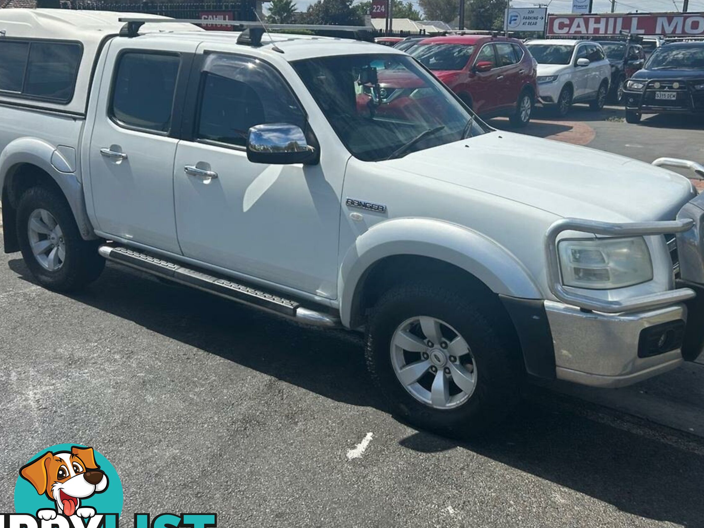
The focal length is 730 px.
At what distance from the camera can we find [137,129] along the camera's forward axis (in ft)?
15.7

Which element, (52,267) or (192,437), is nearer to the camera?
(192,437)

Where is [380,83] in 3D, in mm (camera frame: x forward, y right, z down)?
(4487, 174, -1116)

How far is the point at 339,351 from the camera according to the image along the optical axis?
4898mm

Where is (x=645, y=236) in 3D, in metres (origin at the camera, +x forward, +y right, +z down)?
(3.28, 1.32, -0.12)

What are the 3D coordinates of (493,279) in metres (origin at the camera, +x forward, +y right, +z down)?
(3.31, 0.64, 0.07)

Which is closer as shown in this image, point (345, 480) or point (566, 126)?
point (345, 480)

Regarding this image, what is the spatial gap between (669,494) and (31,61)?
5.13 meters

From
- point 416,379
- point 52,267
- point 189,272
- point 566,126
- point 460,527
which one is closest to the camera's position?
point 460,527

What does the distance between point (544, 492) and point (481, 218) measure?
1.28 meters

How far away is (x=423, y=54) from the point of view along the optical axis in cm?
1352

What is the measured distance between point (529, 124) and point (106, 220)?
40.1ft

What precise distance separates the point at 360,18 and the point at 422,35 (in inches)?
1624

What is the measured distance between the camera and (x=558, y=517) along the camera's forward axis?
319 centimetres

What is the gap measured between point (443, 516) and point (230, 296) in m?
1.86

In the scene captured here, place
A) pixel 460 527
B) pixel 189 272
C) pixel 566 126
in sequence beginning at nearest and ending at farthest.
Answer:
pixel 460 527 < pixel 189 272 < pixel 566 126

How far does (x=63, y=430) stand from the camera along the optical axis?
382cm

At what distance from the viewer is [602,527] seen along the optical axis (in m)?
3.13

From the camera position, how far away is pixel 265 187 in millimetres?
4121

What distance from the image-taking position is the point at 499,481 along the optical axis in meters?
3.44

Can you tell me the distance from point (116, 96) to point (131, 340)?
1652 mm

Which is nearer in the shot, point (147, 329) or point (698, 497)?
point (698, 497)

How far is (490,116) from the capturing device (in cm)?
1369
